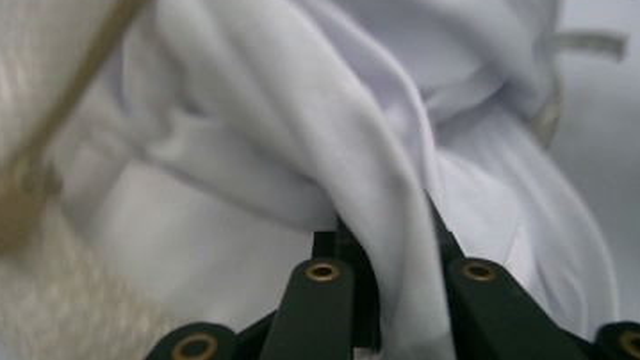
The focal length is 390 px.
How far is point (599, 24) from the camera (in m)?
0.253
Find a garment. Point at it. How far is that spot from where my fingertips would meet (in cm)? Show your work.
Where the fingertips would meet: at (372, 214), depth ≈ 11.4 cm
Garment: at (300, 98), depth ≈ 9.0 cm
Forward = object depth - fingertip depth = 9.0 - 11.4 = -2.4 cm
Right of the fingertips ≈ -1.9 cm
Down from the fingertips ≈ -2.8 cm
Straight-line distance = √(forward² + right² + down²) = √((-2.4)² + (-1.9)² + (-2.8)²) = 4.1 cm
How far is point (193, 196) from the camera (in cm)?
14.9
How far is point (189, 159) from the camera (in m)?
0.151
